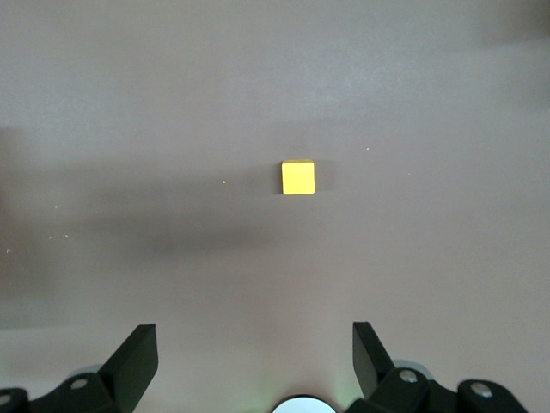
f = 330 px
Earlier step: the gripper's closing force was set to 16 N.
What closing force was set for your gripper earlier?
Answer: 16 N
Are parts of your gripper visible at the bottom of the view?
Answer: Yes, dark gripper parts show at the bottom left and bottom right.
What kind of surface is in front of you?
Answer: A plain, smooth grey surface
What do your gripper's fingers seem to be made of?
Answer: They seem to be made of black plastic or dark-coated metal, with fasteners in them.
Straight-line distance, the block near (298, 178) to point (186, 285)?
Answer: About 30.1 centimeters.
